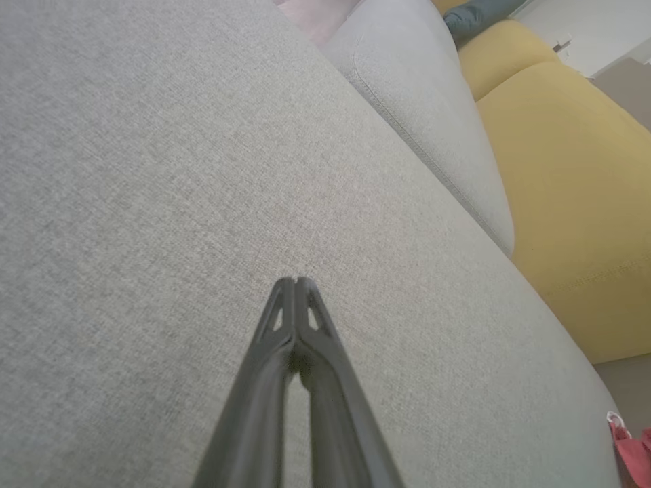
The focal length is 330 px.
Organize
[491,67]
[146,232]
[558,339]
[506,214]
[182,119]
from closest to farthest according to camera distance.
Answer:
[146,232]
[182,119]
[558,339]
[506,214]
[491,67]

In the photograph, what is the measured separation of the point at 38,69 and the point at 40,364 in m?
0.123

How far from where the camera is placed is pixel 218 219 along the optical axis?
155mm

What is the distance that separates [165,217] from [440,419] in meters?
0.194

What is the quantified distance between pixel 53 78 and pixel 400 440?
24.1cm

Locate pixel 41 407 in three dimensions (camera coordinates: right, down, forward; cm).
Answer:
(-8.7, 5.0, 8.9)

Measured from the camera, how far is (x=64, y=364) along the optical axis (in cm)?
9.6

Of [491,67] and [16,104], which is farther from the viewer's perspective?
[491,67]

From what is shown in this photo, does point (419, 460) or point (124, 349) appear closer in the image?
point (124, 349)

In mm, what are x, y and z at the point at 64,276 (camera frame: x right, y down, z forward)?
(-90, 11, 105)

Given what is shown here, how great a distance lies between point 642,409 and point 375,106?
0.828 metres

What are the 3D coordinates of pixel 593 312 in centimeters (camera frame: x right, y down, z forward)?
(54.1, 14.0, 70.0)

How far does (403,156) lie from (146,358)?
1.078 ft

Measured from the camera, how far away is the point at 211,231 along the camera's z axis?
0.150 metres

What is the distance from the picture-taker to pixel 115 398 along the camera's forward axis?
102 millimetres

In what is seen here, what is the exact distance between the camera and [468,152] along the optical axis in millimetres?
706

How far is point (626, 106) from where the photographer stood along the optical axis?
4.420 feet

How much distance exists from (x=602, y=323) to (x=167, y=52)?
2.908 ft

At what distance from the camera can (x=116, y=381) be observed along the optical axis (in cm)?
10.4

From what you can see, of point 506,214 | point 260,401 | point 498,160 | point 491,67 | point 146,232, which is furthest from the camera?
point 491,67

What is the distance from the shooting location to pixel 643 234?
2.089ft

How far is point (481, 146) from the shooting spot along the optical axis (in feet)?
2.683
